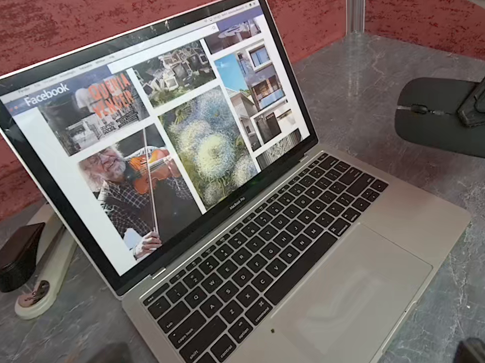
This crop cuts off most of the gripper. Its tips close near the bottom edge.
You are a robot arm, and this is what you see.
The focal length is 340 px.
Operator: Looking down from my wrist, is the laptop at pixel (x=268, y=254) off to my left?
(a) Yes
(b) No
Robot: a
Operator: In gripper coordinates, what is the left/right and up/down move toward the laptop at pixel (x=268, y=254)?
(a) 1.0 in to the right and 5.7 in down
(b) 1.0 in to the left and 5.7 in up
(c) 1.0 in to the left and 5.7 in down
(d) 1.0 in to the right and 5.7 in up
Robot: c
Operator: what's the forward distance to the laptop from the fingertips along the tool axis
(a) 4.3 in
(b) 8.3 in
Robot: b
